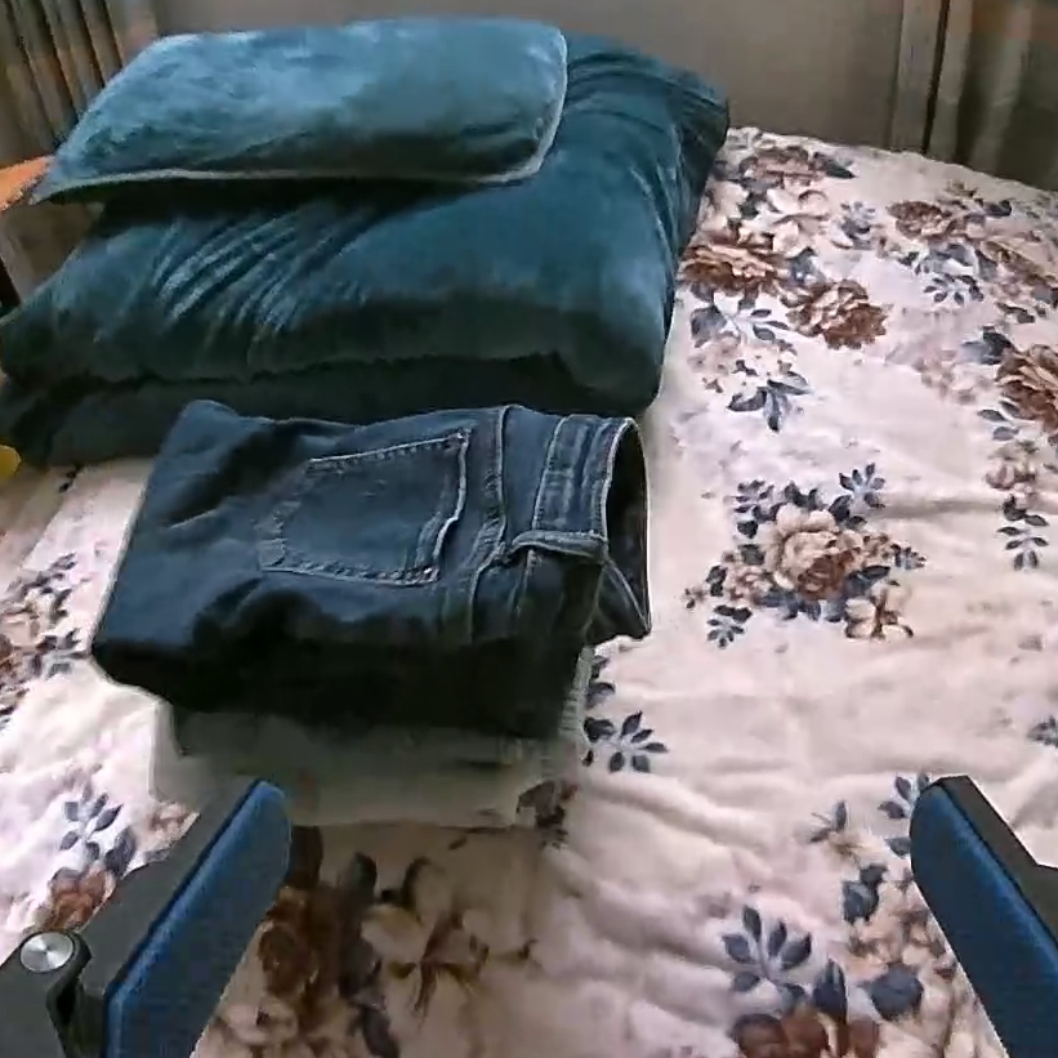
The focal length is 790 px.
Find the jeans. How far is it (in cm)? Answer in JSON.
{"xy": [411, 571], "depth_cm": 38.8}
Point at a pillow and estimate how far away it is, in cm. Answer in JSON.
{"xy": [447, 99], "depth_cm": 77.2}
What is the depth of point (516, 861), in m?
0.539
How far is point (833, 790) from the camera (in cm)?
57.1
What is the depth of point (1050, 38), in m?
1.041
